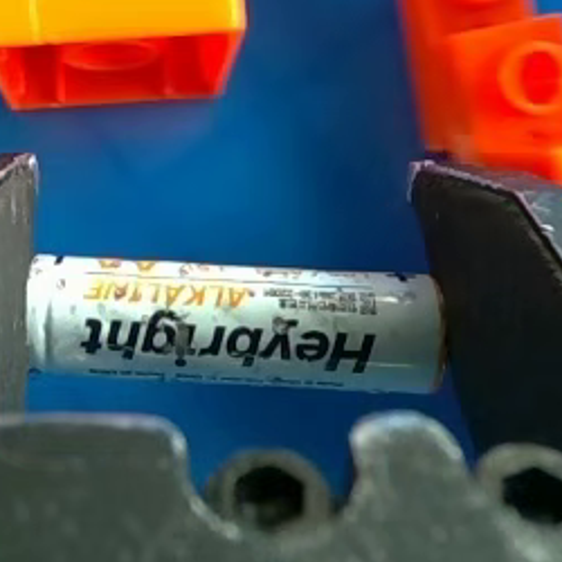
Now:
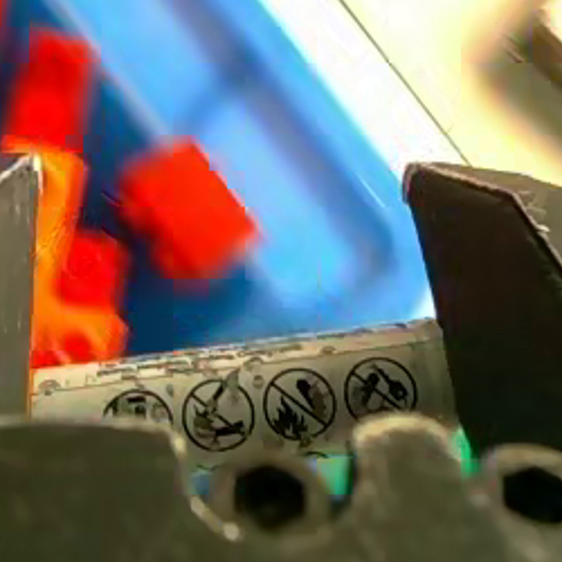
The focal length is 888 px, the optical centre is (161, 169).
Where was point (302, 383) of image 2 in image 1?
moved
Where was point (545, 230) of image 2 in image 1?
on the gripper
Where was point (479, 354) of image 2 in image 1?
on the gripper
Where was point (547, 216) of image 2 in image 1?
on the gripper
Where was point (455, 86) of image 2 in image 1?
out of view
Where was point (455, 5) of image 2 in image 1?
out of view
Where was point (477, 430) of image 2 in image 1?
on the gripper
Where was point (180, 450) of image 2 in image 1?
on the gripper
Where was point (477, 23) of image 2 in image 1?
out of view
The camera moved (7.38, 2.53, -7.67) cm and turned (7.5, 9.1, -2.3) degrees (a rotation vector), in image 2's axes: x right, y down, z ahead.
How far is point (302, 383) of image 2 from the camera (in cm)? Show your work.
Same point in image 1: it moved, so can't triangulate
Estimated depth ≈ 10.0 cm
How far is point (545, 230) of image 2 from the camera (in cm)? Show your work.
Same point in image 1: it moves with the camera, so can't triangulate
Estimated depth ≈ 7.6 cm
